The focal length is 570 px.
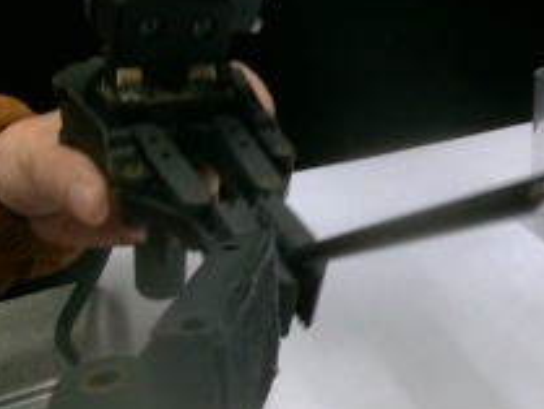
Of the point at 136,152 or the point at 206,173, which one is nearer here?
the point at 136,152

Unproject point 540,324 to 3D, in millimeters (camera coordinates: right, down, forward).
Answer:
(143, 64, 281)

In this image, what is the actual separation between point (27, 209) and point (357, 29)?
593mm

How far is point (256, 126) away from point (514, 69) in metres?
0.75

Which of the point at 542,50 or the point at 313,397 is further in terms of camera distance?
the point at 542,50

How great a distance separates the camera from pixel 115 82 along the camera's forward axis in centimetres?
21.9

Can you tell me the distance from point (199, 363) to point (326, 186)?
0.42m

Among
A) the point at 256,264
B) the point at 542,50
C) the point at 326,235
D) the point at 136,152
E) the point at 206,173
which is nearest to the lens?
the point at 256,264

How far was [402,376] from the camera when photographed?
27.0 centimetres

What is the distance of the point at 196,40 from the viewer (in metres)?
0.22

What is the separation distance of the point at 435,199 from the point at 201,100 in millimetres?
262

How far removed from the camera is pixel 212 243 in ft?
0.59

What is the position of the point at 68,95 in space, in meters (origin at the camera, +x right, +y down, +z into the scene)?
(-0.070, -0.038, 0.217)

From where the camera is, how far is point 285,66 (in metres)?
0.76

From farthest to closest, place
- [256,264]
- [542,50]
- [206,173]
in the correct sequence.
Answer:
[542,50], [206,173], [256,264]

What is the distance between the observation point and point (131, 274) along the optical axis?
416 millimetres

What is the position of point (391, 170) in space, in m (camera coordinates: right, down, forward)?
(0.107, -0.030, 0.496)

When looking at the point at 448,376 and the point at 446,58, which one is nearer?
the point at 448,376

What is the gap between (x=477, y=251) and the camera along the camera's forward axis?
0.36 meters

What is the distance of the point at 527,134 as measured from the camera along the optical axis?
20.48 inches

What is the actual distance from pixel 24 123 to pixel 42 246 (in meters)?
0.06

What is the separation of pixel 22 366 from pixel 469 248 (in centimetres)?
136.6

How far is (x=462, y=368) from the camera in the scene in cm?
26.6
